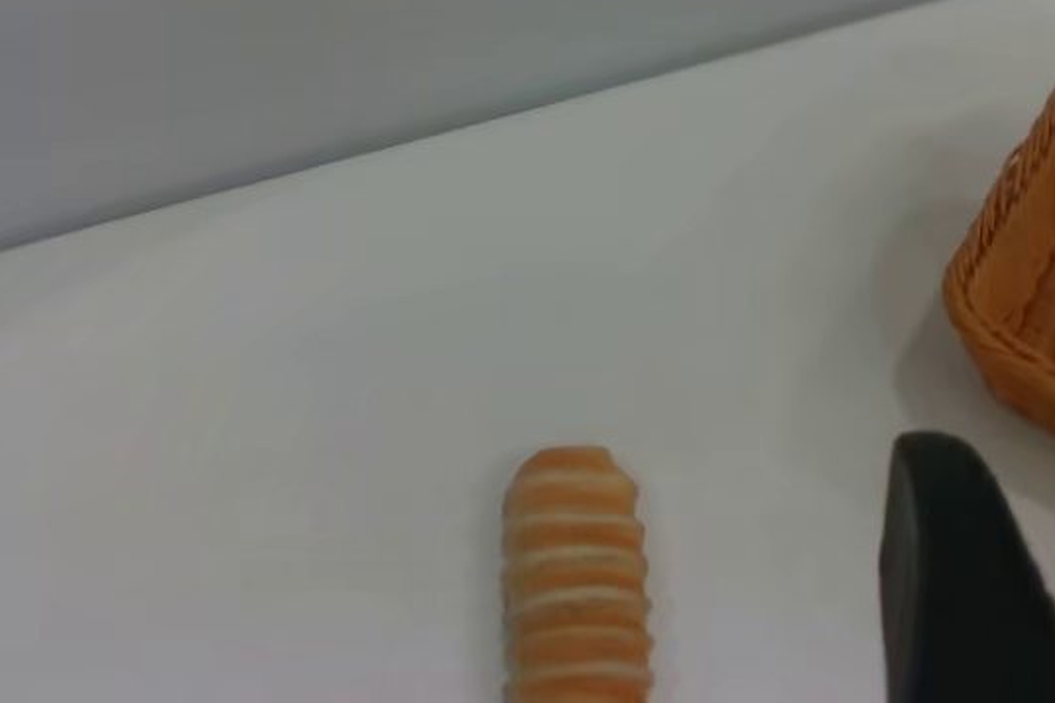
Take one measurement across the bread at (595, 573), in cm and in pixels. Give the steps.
Actual size ~ 6.5 cm
Opposite edges: (500, 577), (648, 572)
Apparent size = sqrt((648 - 500)**2 + (577 - 572)**2) = 148 px
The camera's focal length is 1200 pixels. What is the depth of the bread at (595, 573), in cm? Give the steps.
Distance = focal length * actual size / apparent size = 1200 * 6.5 / 148 = 52.7 cm
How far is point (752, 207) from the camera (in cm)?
70.1
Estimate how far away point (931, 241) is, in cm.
68.2
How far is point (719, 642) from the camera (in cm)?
54.2
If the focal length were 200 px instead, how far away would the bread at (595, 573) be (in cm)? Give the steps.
Distance = focal length * actual size / apparent size = 200 * 6.5 / 148 = 8.8 cm
